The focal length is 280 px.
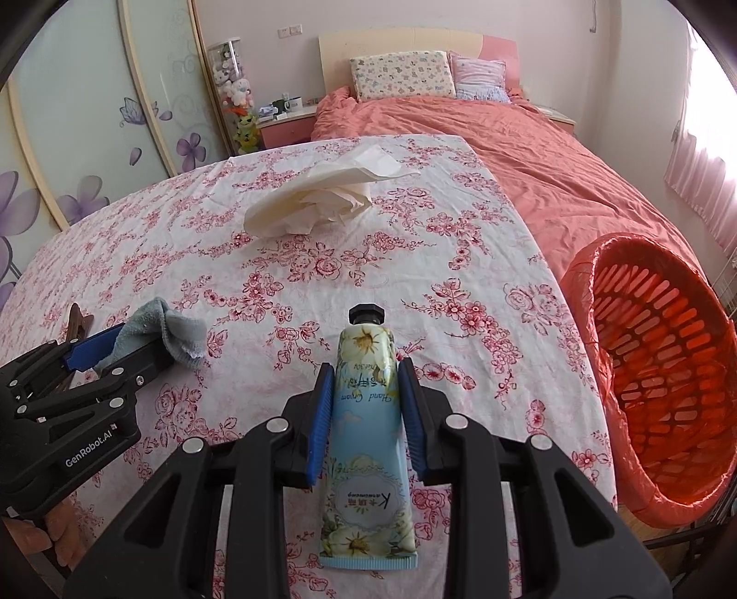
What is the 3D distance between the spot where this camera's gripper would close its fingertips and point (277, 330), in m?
0.058

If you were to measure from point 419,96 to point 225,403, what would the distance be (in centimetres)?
193.5

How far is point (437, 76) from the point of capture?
4.577 feet

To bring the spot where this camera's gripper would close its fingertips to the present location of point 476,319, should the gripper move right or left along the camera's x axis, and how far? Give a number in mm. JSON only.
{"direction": "right", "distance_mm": 57}

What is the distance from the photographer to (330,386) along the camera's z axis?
0.353 feet

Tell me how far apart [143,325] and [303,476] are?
12.2cm

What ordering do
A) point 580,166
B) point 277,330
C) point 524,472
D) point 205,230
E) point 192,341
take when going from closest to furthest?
1. point 524,472
2. point 192,341
3. point 277,330
4. point 205,230
5. point 580,166

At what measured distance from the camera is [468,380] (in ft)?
0.402

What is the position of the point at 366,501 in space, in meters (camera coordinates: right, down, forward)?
(0.000, 0.066, 0.077)

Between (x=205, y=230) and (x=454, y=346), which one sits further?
(x=205, y=230)

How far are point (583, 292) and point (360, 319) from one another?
0.155 m

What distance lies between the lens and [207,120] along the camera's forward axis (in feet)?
4.987

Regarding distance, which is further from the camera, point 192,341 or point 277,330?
point 277,330

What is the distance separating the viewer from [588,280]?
0.159 m

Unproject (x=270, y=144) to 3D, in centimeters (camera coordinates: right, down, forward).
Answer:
(-66.2, -106.0, 164.1)

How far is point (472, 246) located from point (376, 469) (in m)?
0.149

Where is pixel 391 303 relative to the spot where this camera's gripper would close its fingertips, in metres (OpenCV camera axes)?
(0.012, -0.035, 0.025)

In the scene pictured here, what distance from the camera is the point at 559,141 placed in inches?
40.54

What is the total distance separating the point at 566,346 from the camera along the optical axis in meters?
0.126

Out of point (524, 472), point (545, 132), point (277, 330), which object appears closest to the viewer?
point (524, 472)

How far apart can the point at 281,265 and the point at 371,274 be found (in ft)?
0.200

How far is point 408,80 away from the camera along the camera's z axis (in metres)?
1.412

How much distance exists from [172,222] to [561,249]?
0.689 meters

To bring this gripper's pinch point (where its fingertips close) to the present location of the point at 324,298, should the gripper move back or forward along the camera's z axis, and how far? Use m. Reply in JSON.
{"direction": "forward", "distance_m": 0.031}

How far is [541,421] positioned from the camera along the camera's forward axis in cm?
10.4

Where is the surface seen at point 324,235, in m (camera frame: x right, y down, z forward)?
(-0.030, -0.046, 0.197)

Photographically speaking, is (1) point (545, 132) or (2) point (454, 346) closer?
(2) point (454, 346)
